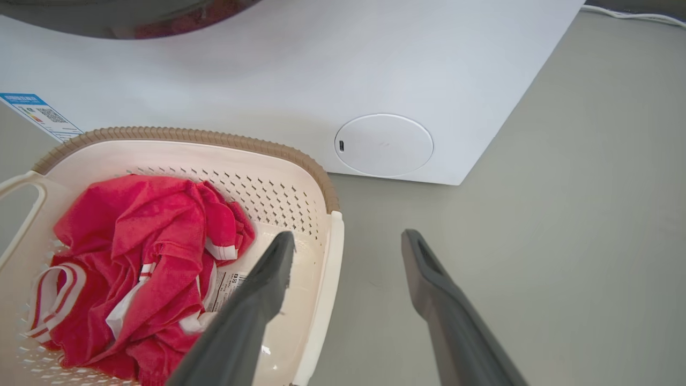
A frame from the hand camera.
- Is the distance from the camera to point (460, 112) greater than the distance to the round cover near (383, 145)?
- nope
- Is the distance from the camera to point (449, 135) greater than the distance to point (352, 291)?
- nope
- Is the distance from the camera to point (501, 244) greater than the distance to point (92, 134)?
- yep
